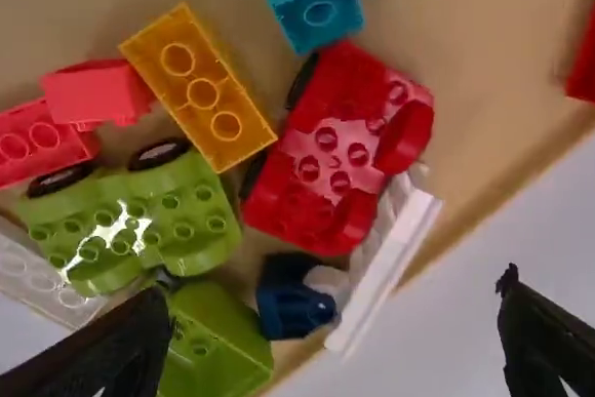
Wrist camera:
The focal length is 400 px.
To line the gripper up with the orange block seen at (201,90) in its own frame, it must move 0.026 m up.
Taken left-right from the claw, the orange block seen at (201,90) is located 0.055 m left.
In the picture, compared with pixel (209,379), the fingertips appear higher.
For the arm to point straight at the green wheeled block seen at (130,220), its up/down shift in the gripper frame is 0.034 m down.
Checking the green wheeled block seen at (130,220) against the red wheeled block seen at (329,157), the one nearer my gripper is the red wheeled block.
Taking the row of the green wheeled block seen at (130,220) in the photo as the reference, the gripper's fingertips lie below it.
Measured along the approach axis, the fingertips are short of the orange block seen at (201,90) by 0.092 m.
